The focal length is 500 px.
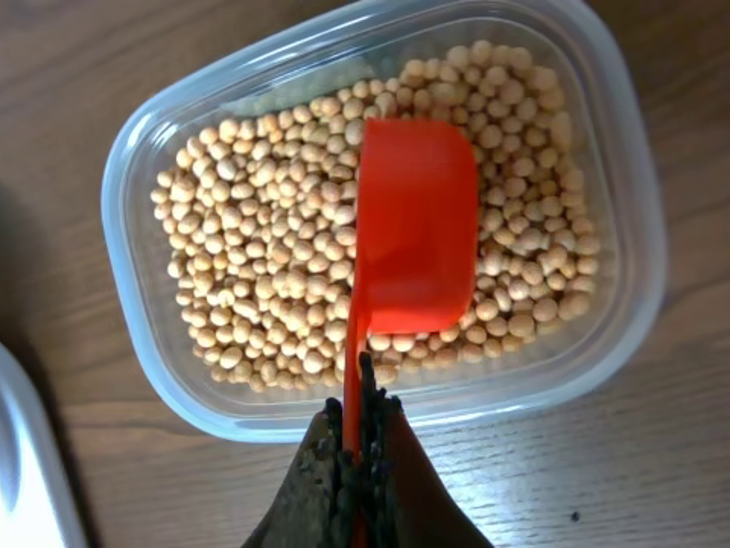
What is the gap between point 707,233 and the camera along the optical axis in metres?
0.18

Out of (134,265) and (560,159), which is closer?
(560,159)

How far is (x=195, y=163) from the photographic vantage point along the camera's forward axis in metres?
0.17

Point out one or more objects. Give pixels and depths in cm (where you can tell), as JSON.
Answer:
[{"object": "red scoop", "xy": [417, 229], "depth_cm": 12.4}, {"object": "clear plastic tub", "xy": [151, 366]}]

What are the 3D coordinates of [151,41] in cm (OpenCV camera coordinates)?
(-10.3, -11.1, 23.1)

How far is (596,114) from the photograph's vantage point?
0.13m

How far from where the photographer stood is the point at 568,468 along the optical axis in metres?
0.20

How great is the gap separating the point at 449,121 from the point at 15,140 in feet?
0.80

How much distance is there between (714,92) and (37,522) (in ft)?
1.21

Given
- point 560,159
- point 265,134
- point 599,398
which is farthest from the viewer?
point 599,398

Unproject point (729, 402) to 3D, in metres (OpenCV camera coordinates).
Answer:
(0.133, 0.047, 0.186)

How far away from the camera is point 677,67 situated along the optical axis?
178 millimetres

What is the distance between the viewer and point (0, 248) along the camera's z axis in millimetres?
270

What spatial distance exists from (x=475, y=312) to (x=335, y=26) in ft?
0.30

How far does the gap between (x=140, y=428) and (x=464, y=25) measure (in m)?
0.24

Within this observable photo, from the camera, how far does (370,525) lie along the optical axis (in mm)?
61

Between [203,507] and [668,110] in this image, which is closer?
[668,110]

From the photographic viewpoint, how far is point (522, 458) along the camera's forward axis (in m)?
0.21
